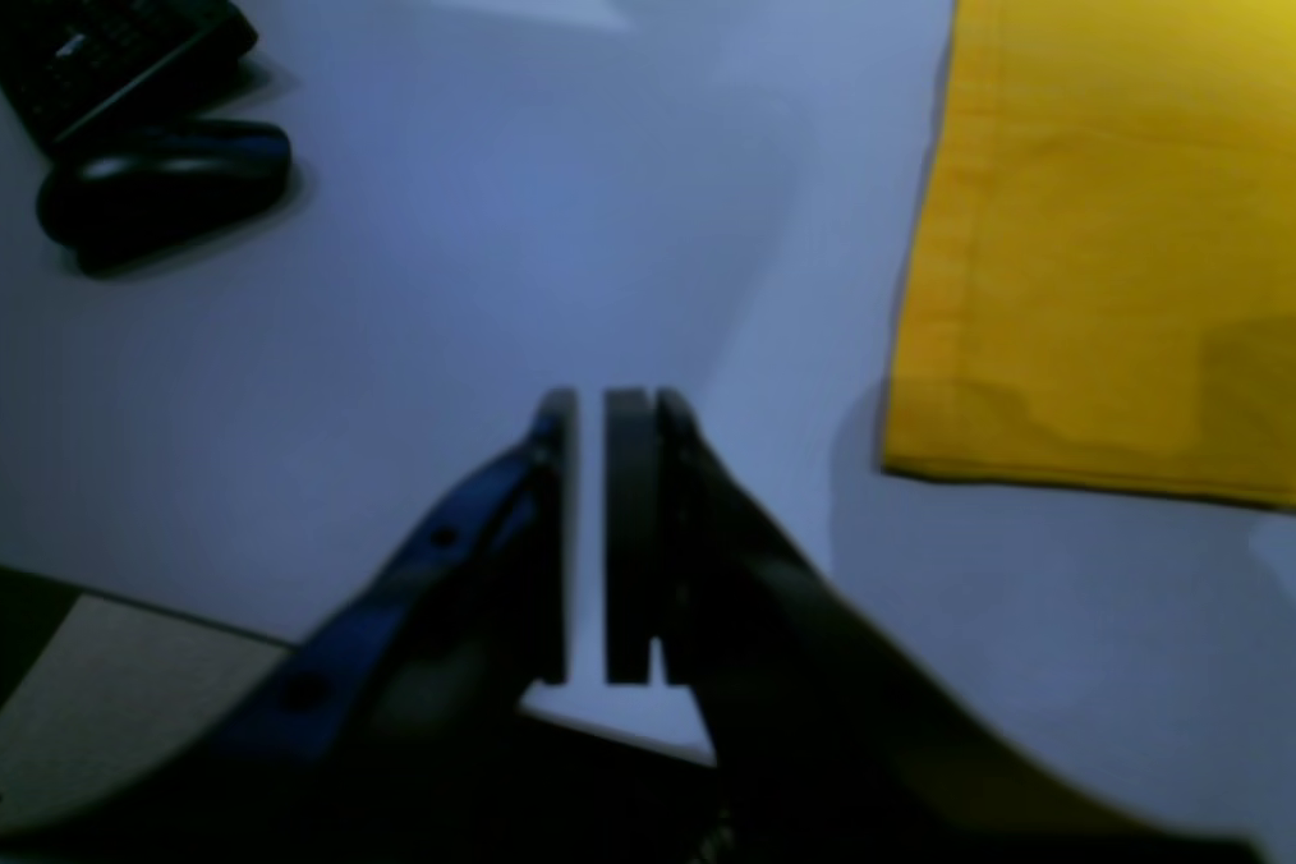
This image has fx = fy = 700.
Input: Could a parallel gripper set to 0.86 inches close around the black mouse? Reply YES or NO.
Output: NO
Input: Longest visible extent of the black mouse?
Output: about 4.4 inches
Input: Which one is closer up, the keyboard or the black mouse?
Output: the black mouse
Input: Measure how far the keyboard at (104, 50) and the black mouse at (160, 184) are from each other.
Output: about 6.5 inches
